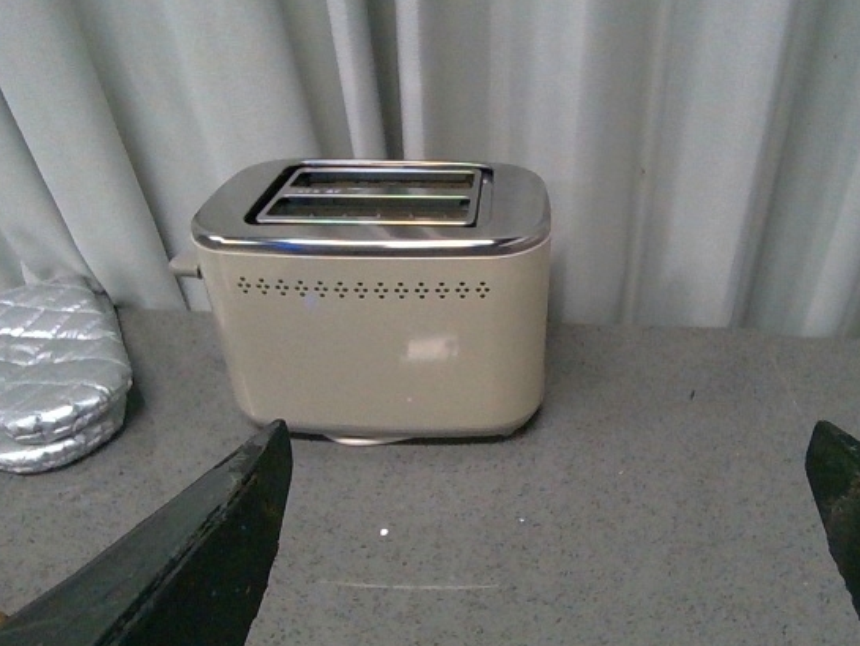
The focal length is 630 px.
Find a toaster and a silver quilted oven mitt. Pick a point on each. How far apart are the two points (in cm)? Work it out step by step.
Toaster: at (377, 288), depth ≈ 41.3 cm
Silver quilted oven mitt: at (54, 367), depth ≈ 52.1 cm
Gap across the image ≈ 29.8 cm
Depth gap = 52.1 − 41.3 = 10.8 cm
Straight-line distance = √(gap across the image² + depth gap²) = √(29.8² + 10.8²) = 31.7 cm
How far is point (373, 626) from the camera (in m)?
0.366
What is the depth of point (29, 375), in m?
0.518
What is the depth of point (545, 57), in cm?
54.9
